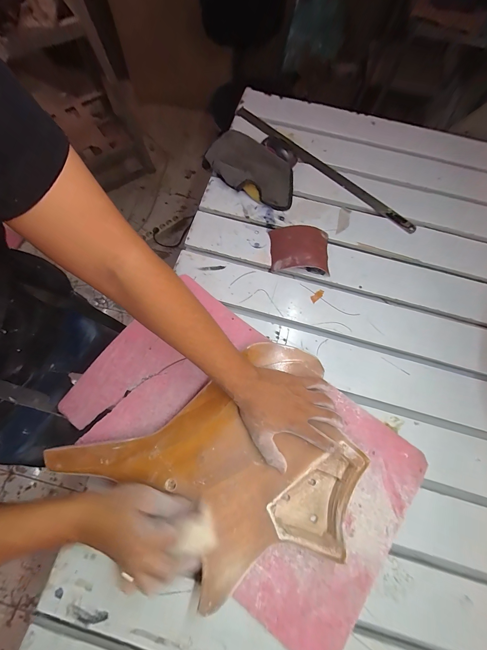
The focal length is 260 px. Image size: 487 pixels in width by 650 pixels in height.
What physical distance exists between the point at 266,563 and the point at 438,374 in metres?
0.432

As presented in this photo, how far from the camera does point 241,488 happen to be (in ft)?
1.219

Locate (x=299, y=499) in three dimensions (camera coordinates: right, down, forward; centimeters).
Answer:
(8.5, 26.8, 40.1)

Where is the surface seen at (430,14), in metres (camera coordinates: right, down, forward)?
(0.565, -0.940, 0.789)

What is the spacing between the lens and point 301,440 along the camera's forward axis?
1.268 feet

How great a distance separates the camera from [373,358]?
1.606ft

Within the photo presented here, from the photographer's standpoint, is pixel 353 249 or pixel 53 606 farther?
pixel 353 249

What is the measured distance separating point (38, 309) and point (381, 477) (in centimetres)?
62.3

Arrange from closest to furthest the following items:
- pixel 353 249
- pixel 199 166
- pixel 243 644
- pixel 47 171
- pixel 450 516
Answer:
1. pixel 47 171
2. pixel 243 644
3. pixel 450 516
4. pixel 353 249
5. pixel 199 166

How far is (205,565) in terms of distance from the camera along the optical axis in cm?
34.1

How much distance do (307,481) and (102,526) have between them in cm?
28.5

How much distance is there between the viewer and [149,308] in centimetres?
27.3

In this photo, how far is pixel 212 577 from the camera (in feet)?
1.112

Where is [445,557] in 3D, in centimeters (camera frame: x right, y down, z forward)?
(31.0, 35.7, 40.1)

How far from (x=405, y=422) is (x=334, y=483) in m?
0.169

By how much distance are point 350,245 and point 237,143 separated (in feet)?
1.160

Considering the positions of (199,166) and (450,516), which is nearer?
(450,516)

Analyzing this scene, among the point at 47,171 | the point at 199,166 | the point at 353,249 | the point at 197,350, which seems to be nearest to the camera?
the point at 47,171

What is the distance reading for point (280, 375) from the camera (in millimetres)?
403

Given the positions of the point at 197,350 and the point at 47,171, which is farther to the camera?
the point at 197,350

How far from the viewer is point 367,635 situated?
1.200 ft

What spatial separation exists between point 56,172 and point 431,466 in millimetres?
629

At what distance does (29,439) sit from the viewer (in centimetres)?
48.8
